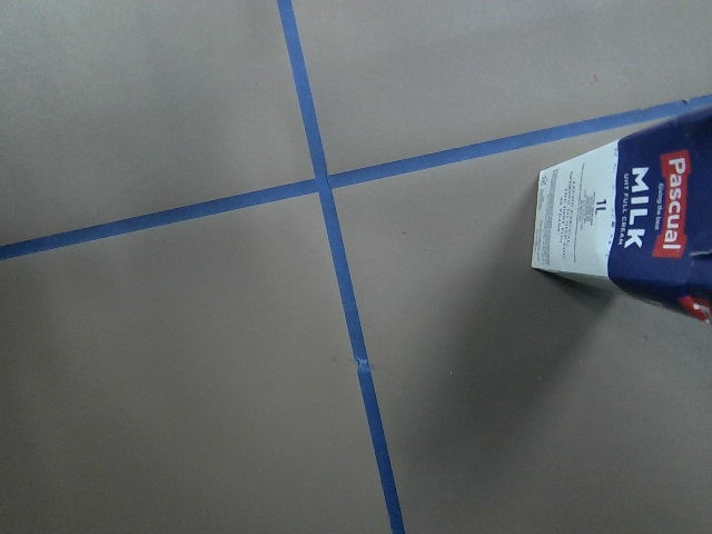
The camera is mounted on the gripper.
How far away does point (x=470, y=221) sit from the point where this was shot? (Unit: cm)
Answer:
~36.8 centimeters
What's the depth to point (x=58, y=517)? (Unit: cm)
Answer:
~37.8 centimeters
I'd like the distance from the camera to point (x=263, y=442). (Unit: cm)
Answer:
~37.6 centimeters
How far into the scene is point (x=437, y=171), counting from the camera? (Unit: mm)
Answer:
~366 millimeters
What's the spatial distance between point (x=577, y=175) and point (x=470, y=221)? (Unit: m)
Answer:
~0.085 meters
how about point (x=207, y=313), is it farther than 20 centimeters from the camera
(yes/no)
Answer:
Yes
